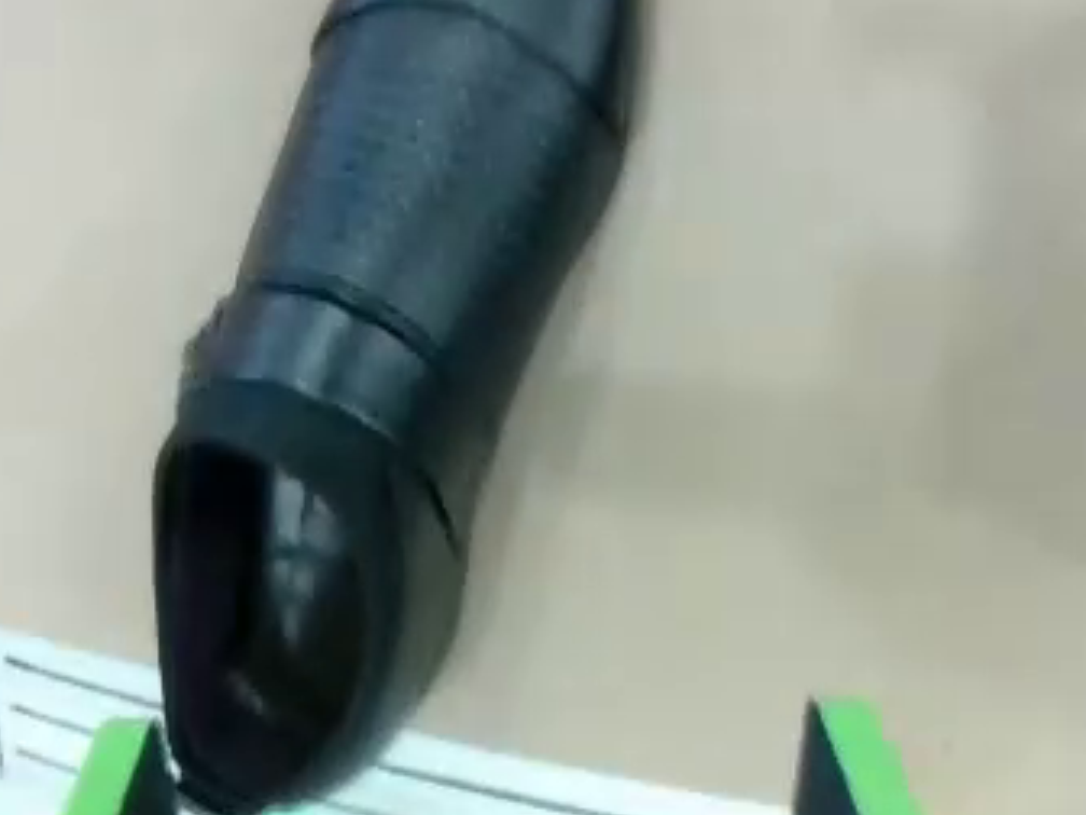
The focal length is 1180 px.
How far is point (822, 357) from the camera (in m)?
0.298
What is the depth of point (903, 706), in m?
0.312
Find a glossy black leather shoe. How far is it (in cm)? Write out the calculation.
Position in the image: (457, 134)
Endpoints: (248, 247), (528, 348)
Size in the image = √((528 - 248)² + (348 - 247)²) = 298 px
True size ≈ 7.1 cm
Distance = focal length × true size / size in the image = 1180 × 7.1 / 298 = 28.1 cm
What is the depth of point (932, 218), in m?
0.279
